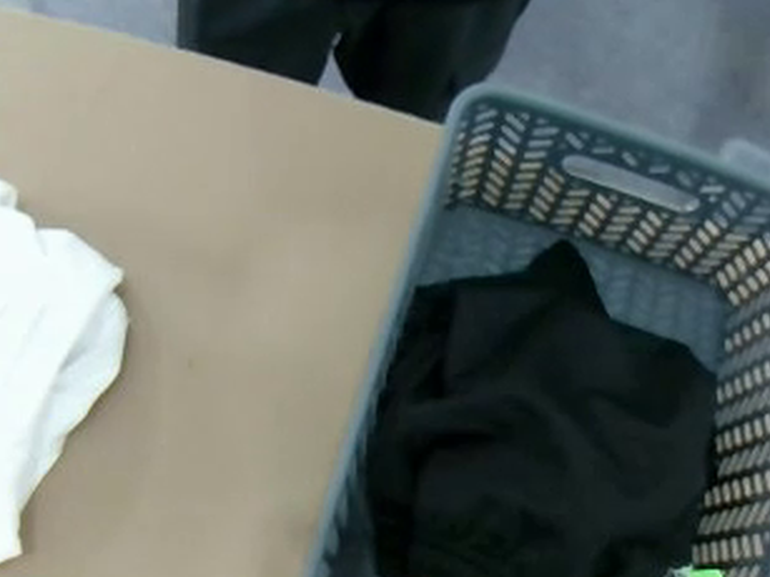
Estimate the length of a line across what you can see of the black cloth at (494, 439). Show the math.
Real size ≈ 16.3 cm
Endpoints: (376, 413), (704, 487)
Size in the image = sqrt((704 - 376)^2 + (487 - 413)^2) = 336 px
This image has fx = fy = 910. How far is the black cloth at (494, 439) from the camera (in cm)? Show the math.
Distance = focal length * real size / size in the image = 910 * 16.3 / 336 = 44.1 cm
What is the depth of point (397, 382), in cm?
43.9
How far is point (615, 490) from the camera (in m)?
0.403
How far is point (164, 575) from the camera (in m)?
0.499
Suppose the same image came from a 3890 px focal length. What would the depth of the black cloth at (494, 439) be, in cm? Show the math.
Distance = focal length * real size / size in the image = 3890 * 16.3 / 336 = 188.7 cm
